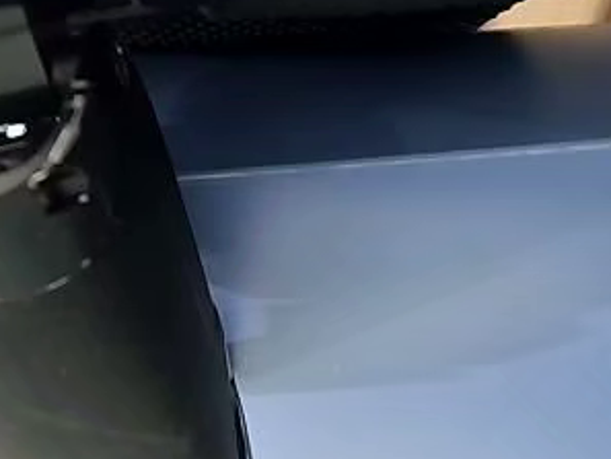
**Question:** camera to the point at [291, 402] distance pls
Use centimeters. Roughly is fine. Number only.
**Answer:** 11

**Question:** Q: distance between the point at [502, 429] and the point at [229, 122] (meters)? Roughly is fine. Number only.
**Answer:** 0.07

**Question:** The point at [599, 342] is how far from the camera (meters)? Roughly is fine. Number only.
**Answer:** 0.10

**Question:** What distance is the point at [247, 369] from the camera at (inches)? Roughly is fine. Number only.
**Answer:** 4

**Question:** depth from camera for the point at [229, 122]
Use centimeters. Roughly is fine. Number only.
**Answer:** 8

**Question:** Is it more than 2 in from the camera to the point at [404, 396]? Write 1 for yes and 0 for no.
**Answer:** 1

